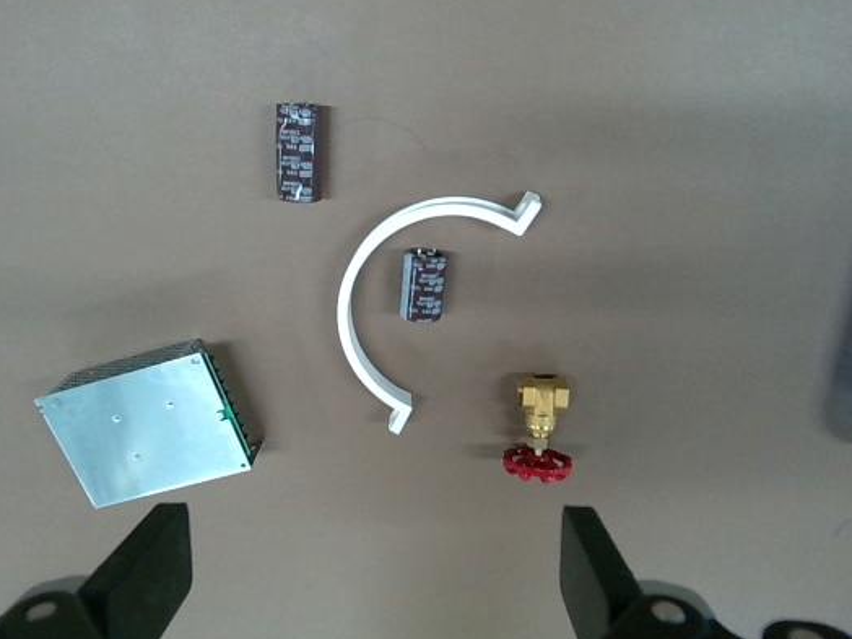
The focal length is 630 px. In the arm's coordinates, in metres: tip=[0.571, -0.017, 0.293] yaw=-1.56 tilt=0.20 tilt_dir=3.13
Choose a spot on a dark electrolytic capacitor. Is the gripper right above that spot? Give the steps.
Dark electrolytic capacitor: at (421, 262)
Spot straight below the gripper: (400, 273)
Error right in the image ≈ 0.015 m
Error up in the image ≈ 0.009 m
Image right, in the arm's axes = (cos(yaw), sin(yaw)) = (cos(-1.56), sin(-1.56)) = (0.011, -1.000)
Image up, in the arm's axes = (-sin(yaw), cos(yaw)) = (1.000, 0.011)
Move = error right * image right + error up * image up = 0.015 * (0.011, -1.000) + 0.009 * (1.000, 0.011) = (0.009, -0.015) m
New position = tip + move = (0.571, -0.017) + (0.009, -0.015) = (0.580, -0.032) m
Distance to move = sqrt(0.009^2 + (-0.015)^2) = 0.017 m
Lined up (within 0.02 m)? 0.017 < 0.02, so yes
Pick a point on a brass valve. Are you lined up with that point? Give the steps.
Brass valve: at (542, 392)
Spot straight below the gripper: (400, 273)
Error right in the image ≈ 0.100 m
Error up in the image ≈ -0.092 m
Image right, in the arm's axes = (cos(yaw), sin(yaw)) = (cos(-1.56), sin(-1.56)) = (0.011, -1.000)
Image up, in the arm's axes = (-sin(yaw), cos(yaw)) = (1.000, 0.011)
Move = error right * image right + error up * image up = 0.100 * (0.011, -1.000) + (-0.092) * (1.000, 0.011) = (-0.091, -0.101) m
New position = tip + move = (0.571, -0.017) + (-0.091, -0.101) = (0.480, -0.118) m
Distance to move = sqrt((-0.091)^2 + (-0.101)^2) = 0.136 m
Lined up (within 0.02 m)? 0.136 >= 0.02, so no
